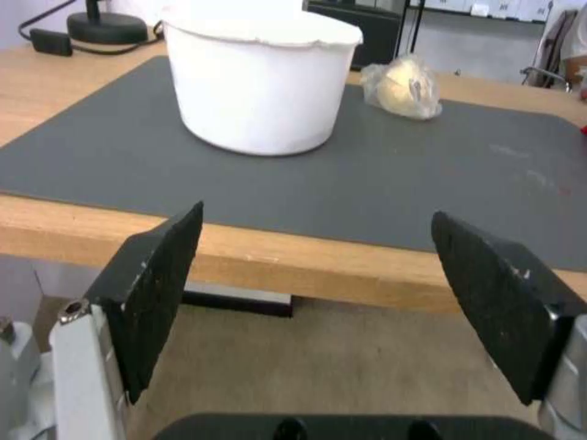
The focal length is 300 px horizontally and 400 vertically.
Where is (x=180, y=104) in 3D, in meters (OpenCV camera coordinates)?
(-0.124, -0.097, 0.326)

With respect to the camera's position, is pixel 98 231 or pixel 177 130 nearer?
pixel 98 231

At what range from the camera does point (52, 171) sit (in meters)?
0.259

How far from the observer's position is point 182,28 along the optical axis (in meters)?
0.259

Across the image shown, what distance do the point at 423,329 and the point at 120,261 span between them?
135.9 cm

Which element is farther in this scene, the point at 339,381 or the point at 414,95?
the point at 339,381

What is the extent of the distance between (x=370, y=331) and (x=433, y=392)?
27.4 cm

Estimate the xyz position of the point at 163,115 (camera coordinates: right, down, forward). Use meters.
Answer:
(-0.160, -0.099, 0.367)

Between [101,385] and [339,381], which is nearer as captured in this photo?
[101,385]

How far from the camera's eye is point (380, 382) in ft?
3.512

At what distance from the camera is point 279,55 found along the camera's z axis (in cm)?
26.4

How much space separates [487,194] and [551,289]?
0.920 feet

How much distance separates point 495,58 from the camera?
285.0 centimetres

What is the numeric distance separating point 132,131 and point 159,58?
274 millimetres

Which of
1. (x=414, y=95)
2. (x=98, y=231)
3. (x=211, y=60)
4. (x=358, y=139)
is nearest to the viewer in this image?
(x=98, y=231)

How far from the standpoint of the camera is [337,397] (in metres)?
1.016

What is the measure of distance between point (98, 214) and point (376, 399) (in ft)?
3.353

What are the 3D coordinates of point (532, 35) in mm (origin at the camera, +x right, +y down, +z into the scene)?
(2253, -1316, 2748)

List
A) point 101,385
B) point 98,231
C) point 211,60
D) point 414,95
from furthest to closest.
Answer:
point 414,95, point 211,60, point 98,231, point 101,385

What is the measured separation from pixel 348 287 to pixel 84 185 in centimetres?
23.1

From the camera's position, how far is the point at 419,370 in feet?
3.672

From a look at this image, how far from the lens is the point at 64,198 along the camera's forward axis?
23.7 centimetres

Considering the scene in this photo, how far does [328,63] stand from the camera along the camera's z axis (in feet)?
0.951
